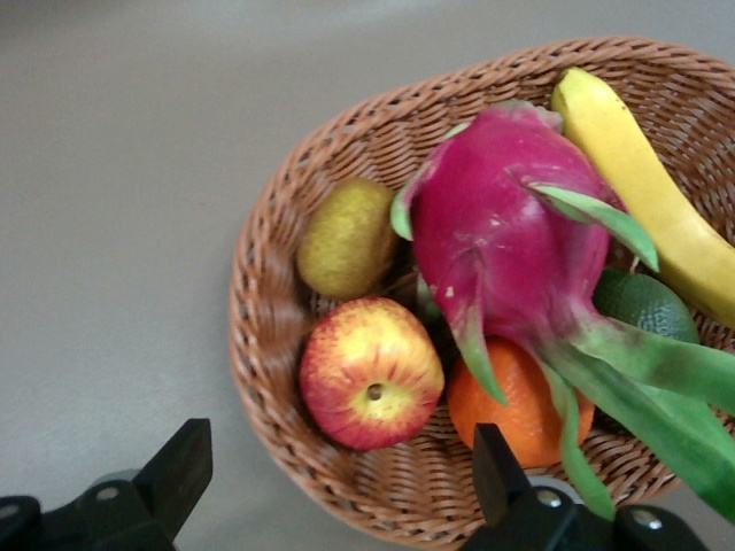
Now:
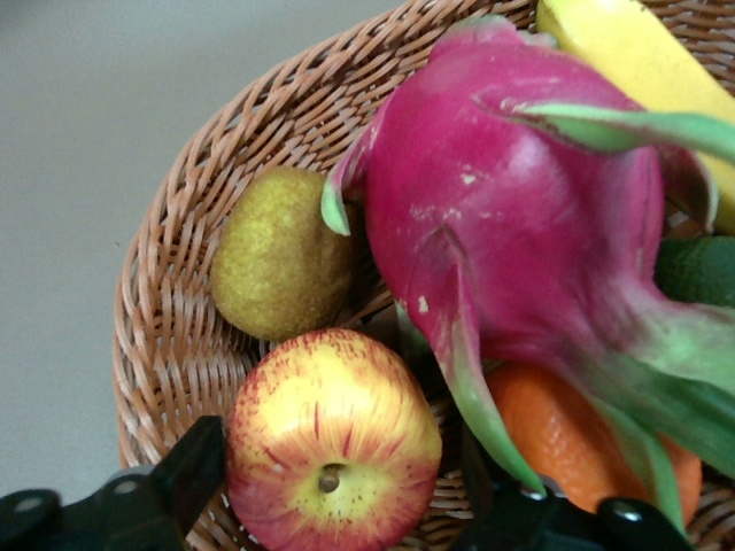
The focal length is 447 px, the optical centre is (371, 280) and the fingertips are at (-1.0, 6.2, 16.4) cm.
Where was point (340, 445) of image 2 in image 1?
[388, 372]
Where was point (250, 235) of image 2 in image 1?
[337, 226]
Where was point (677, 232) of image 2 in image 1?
[618, 262]
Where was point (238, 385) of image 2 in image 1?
[299, 325]
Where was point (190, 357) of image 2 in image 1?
[276, 301]
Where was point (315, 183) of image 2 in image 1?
[384, 194]
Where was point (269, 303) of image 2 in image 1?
[343, 274]
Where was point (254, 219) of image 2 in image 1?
[341, 215]
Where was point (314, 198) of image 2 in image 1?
[384, 206]
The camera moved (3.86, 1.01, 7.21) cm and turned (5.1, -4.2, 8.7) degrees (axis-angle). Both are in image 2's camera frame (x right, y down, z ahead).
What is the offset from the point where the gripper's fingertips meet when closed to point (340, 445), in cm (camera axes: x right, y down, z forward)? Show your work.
In image 1: (388, 372)
Lens distortion: small
Corrected for the turn = (388, 372) rotated by (-5.1, 4.2, -8.7) degrees = (439, 409)
Shift in x = 439 - 340 = 99 px
Pixels from centre = 439 - 371 = 68 px
Depth = (focal length * move right - pixels from centre * move ahead) / shift = (447 * 3.86 - 68 * 7.21) / 99 = (1725.42 - 490.28) / 99 = 1235.14 / 99 = 12.5 cm
Right of the camera = (x - centre x) * depth / focal length = (340 - 371) * 12.5 / 447 = -0.9 cm
Down from the camera = (y - centre y) * depth / focal length = (445 - 280) * 12.5 / 447 = 4.6 cm
From the fingertips = (right, down, depth) - fingertips = (-0.9, 4.6, 12.5) - (-1.0, 6.2, 16.4) = (0.1, -1.6, -3.9) cm
Is that point where the fingertips would close? no
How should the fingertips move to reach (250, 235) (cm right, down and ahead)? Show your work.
In image 1: (337, 226)
Lens distortion: small
Corrected for the turn = (337, 226) rotated by (-5.1, 4.2, -8.7) degrees = (365, 269)
Shift in x = 365 - 250 = 115 px
Pixels from centre = 365 - 371 = -6 px
Depth = (focal length * move right - pixels from centre * move ahead) / shift = (447 * 3.86 - (-6) * 7.21) / 115 = (1725.42 - (-43.26)) / 115 = 1768.68 / 115 = 15.4 cm
Right of the camera = (x - centre x) * depth / focal length = (250 - 371) * 15.4 / 447 = -4.2 cm
Down from the camera = (y - centre y) * depth / focal length = (235 - 280) * 15.4 / 447 = -1.6 cm
From the fingertips = (right, down, depth) - fingertips = (-4.2, -1.6, 15.4) - (-1.0, 6.2, 16.4) = (-3.2, -7.8, -1.0) cm
Is that point where the fingertips would close? no
